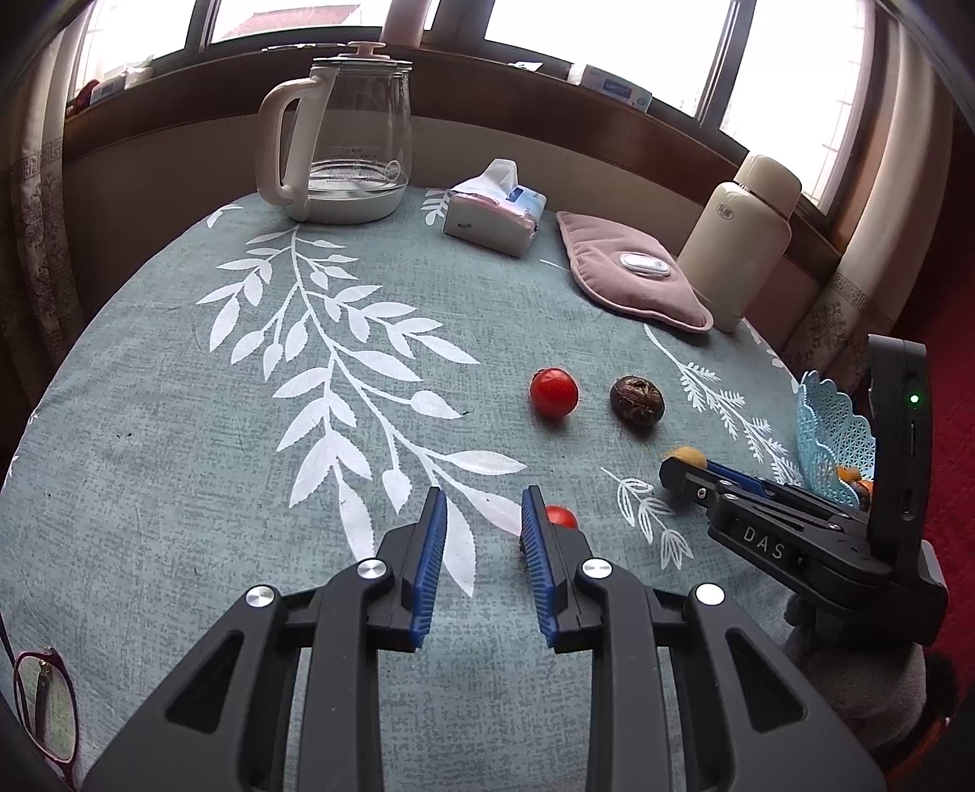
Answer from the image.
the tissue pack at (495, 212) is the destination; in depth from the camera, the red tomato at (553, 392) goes farther
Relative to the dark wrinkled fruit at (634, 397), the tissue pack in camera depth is farther.
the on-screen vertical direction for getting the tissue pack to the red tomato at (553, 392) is down
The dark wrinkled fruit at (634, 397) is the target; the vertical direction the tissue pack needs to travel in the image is down.
